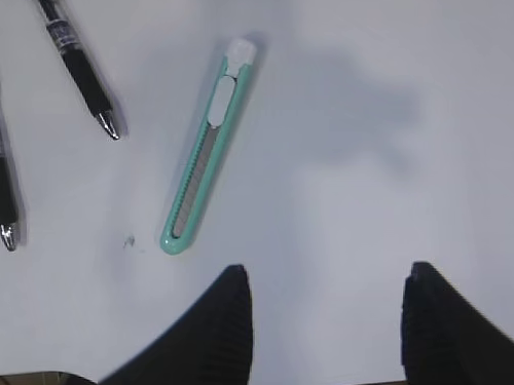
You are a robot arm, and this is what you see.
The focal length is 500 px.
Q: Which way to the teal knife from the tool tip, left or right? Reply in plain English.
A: The answer is left.
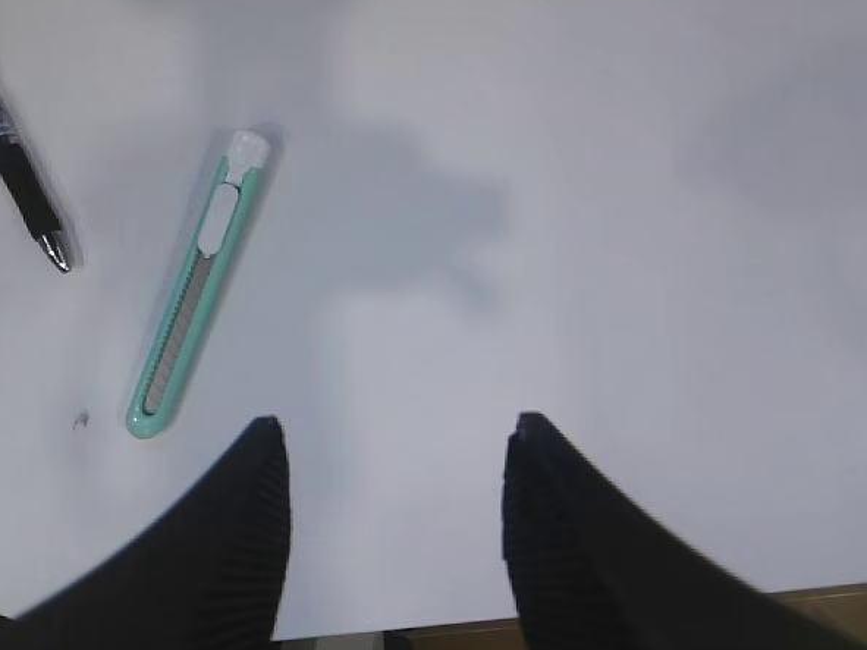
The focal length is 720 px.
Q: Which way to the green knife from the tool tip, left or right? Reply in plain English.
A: The answer is left.
